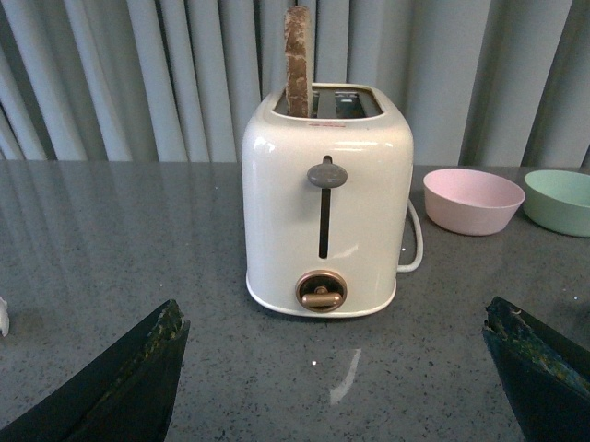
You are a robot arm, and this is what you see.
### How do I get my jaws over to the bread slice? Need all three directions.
0.6 cm to the left; 6.6 cm up; 24.5 cm forward

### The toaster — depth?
21.3 cm

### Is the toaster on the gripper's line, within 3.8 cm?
yes

